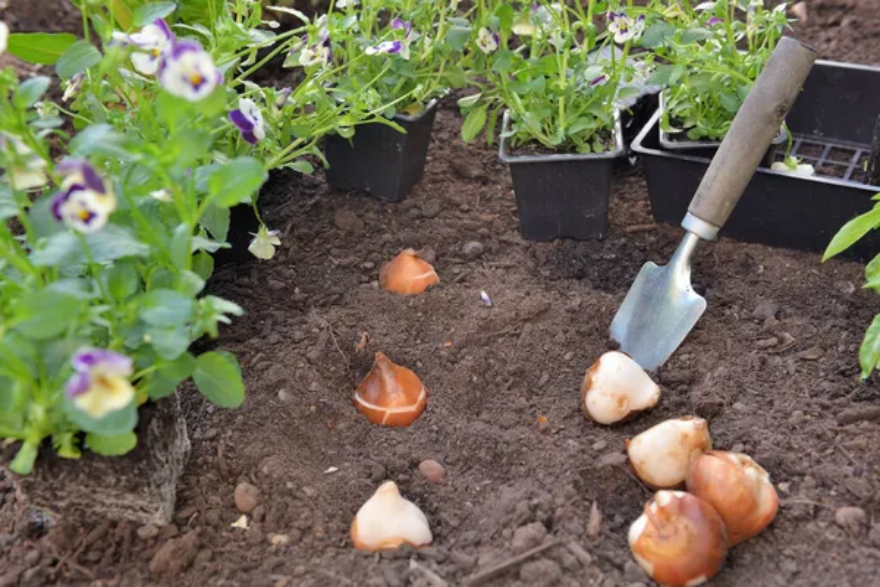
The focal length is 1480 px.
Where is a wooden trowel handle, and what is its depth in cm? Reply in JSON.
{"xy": [753, 131], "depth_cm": 93.6}
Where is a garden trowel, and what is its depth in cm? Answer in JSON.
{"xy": [709, 210], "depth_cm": 95.0}
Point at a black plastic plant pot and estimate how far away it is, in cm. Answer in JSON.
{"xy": [562, 190], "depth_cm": 104.1}
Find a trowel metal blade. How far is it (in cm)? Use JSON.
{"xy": [657, 313], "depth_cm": 96.0}
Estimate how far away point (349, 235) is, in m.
1.08
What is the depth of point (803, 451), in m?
0.87
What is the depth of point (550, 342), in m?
0.96
